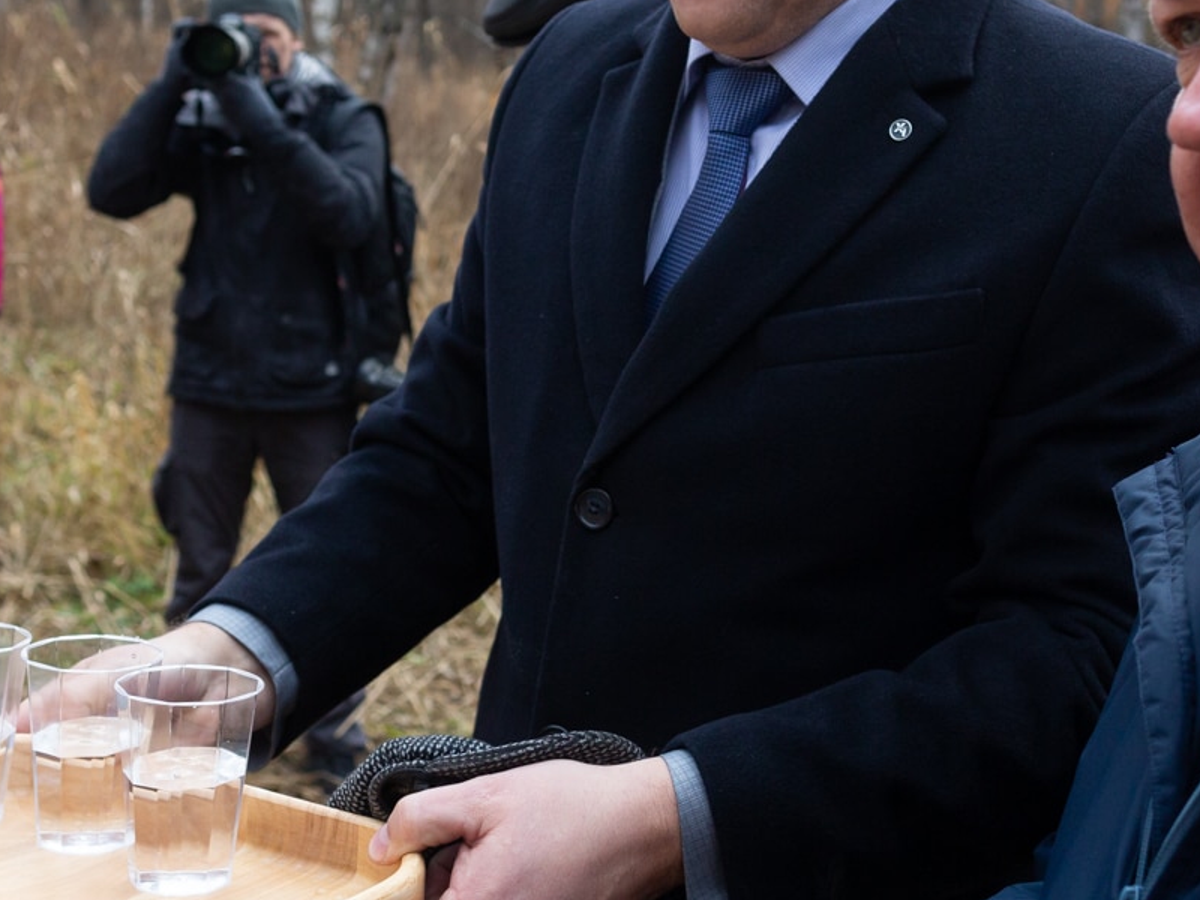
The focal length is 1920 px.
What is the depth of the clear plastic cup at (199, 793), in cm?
143.6
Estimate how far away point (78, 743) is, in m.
1.453
